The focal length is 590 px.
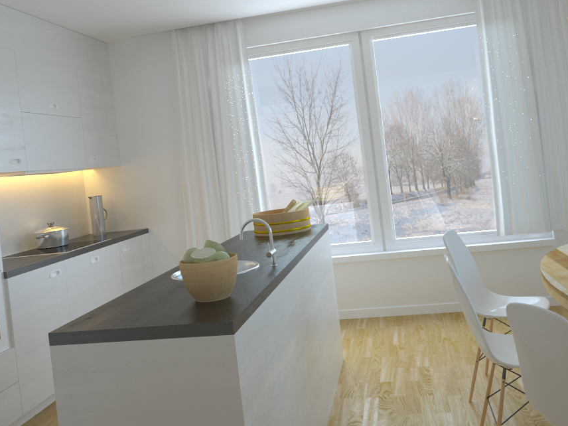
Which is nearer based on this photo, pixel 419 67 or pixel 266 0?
pixel 266 0

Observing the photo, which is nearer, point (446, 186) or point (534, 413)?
point (534, 413)

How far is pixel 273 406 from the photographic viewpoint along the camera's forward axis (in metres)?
2.13

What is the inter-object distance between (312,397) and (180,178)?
2.94 meters

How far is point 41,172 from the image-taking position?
4.53m

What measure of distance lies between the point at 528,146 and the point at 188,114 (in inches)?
114

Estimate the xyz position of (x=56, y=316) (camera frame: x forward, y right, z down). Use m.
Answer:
(3.97, -1.51, 0.68)

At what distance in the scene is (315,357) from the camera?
3066 millimetres

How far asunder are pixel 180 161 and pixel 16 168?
5.20ft

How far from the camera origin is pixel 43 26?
14.4 feet

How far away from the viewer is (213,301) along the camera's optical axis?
2.04 metres

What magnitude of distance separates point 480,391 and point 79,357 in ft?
7.77

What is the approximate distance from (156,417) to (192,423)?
113 millimetres

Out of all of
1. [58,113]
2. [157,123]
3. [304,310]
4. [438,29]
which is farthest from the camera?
[157,123]

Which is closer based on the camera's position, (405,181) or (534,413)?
(534,413)

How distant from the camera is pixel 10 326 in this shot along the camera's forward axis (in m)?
3.54

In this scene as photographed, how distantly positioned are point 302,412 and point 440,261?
2.72 m

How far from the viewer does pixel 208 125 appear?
5171 millimetres

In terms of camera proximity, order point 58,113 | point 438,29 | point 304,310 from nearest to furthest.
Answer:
point 304,310, point 58,113, point 438,29

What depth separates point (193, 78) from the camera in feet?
17.0

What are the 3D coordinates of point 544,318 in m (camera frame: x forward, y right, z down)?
(1.69, 0.73, 0.29)

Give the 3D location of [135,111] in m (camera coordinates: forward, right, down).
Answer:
(5.37, -1.37, -0.94)

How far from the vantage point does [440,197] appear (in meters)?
5.02
